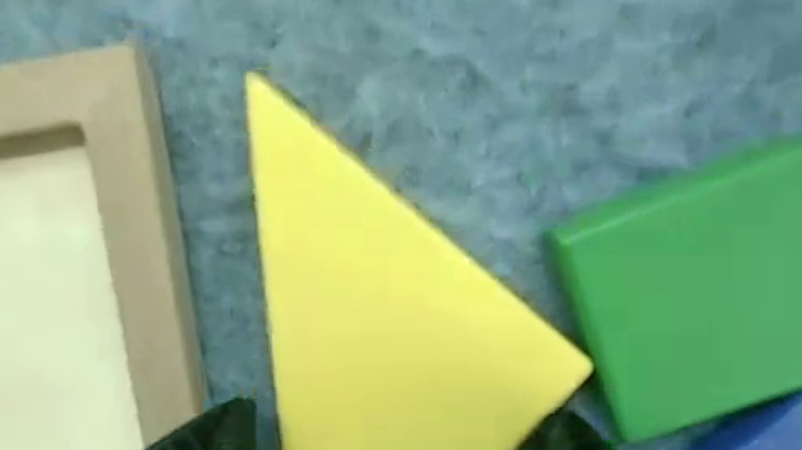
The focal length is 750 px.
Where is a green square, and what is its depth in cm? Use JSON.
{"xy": [698, 306], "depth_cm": 10.6}
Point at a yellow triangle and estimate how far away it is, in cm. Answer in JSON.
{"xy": [391, 364], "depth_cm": 11.4}
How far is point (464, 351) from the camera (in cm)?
11.2
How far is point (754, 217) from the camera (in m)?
0.10
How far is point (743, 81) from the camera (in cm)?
10.8
